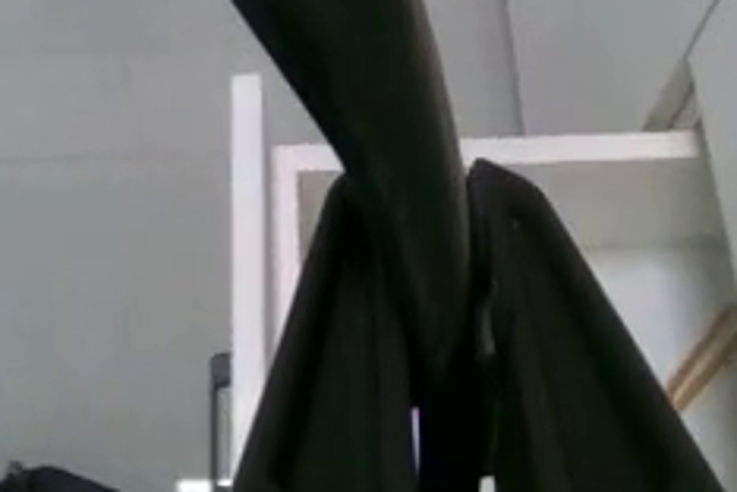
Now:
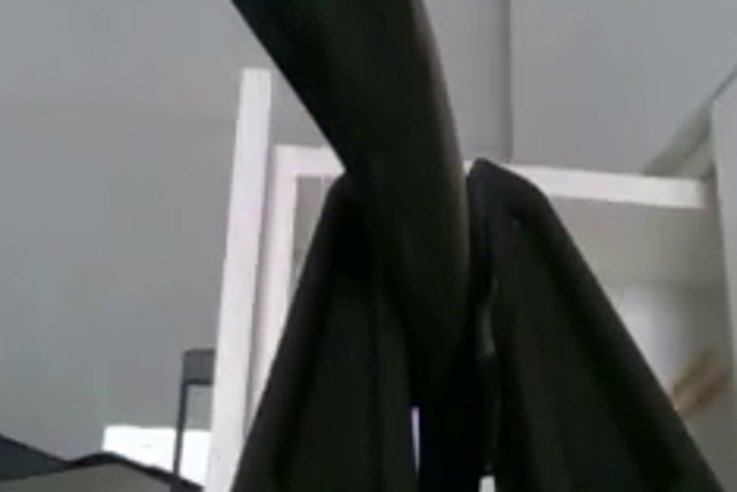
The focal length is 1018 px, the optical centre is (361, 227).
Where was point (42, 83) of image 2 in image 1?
[68, 136]
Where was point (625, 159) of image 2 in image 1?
[623, 121]
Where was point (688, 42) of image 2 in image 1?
[662, 1]
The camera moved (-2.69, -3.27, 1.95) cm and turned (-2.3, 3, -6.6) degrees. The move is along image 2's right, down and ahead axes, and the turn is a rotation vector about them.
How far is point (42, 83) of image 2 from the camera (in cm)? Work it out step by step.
In image 1: (68, 136)
Lens distortion: small
With the camera's turn undone = (68, 136) rotated by (2.3, -3, 6.6) degrees = (23, 56)
Parallax in y = 56 − 83 = -27 px
Pixels from centre = 56 − 227 = -171 px
Depth = (focal length × move down − pixels from centre × move ahead) ÷ parallax = (1018 × (-3.27) − (-171) × 1.95) ÷ (-27) = (-3328.86 − (-333.45)) ÷ (-27) = -2995.41 ÷ (-27) = 110.9 cm
